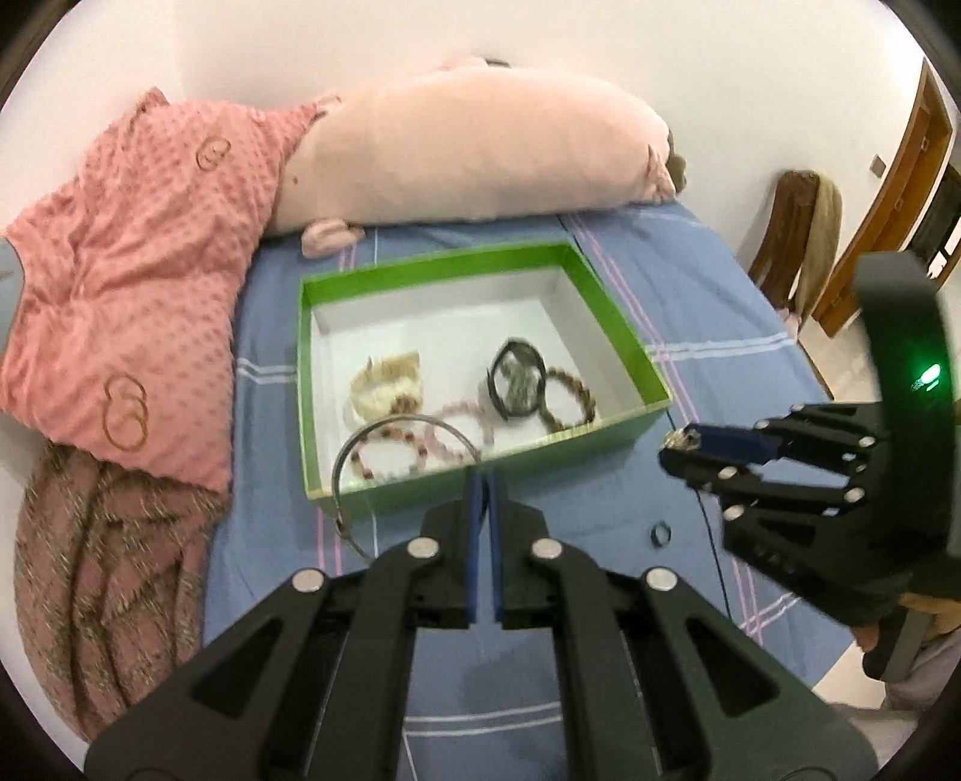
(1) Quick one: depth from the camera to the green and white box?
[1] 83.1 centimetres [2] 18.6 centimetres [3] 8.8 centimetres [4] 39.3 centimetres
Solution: 4
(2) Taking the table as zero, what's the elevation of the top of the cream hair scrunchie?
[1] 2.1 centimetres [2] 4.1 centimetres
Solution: 2
